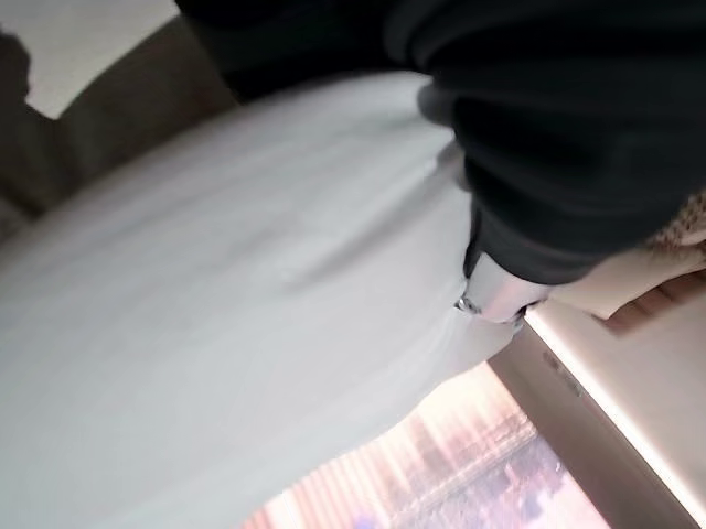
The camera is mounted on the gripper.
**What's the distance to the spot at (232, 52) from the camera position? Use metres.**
0.09 m.

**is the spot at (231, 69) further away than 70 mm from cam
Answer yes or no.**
Yes.

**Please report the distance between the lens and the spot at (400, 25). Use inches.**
3 in.

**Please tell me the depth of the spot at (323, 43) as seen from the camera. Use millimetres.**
84 mm.

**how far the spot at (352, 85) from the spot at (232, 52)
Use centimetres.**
3 cm.

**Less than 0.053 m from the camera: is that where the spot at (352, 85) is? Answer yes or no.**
No.

